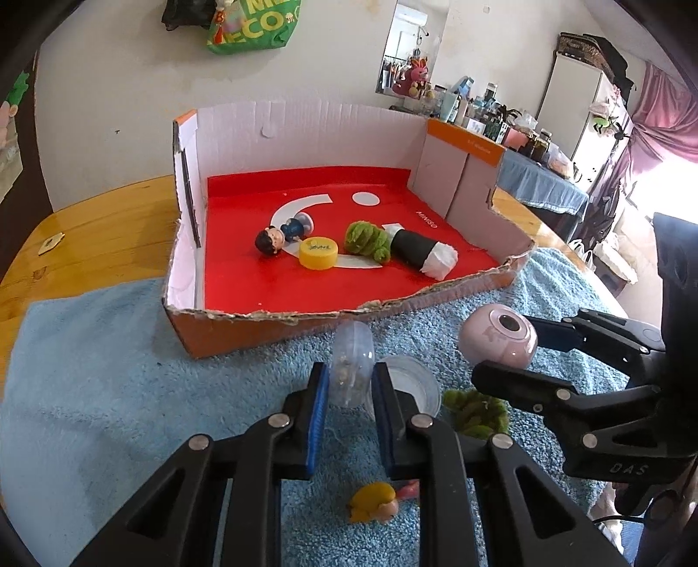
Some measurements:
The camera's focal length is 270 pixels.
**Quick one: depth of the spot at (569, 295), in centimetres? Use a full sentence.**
The camera is separated from the spot at (569, 295) by 24.6 centimetres.

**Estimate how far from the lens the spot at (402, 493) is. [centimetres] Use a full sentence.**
The estimated depth of the spot at (402, 493) from the camera is 9.9 centimetres.

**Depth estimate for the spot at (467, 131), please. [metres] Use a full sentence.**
Relative to the camera, the spot at (467, 131) sits at a depth of 0.229 metres.

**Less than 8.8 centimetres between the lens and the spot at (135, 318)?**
no

